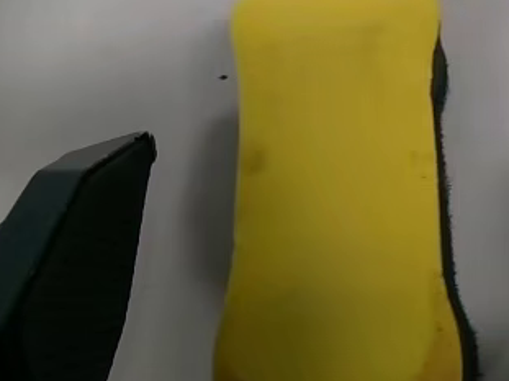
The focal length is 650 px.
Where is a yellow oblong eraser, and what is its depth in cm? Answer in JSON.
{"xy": [344, 319], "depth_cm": 8.5}
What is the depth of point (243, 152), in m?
0.098
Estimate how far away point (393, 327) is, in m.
0.083
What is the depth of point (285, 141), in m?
0.098
